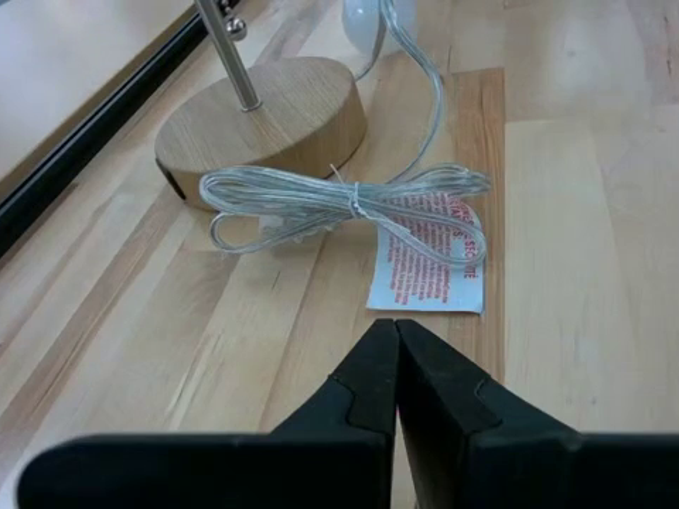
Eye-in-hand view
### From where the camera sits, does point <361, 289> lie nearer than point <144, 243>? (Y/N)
Y.

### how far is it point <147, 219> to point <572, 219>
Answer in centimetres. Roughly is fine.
Taking depth into account, point <147, 219> and point <572, 219> are 25 centimeters apart.

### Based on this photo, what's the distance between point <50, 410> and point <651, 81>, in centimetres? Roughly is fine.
Measured point to point, point <50, 410> and point <651, 81> are 36 centimeters apart.

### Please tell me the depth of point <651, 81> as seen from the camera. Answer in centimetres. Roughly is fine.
The distance from the camera to point <651, 81> is 26 centimeters.

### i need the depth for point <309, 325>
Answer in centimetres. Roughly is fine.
The distance from the camera to point <309, 325> comes out to 21 centimeters.

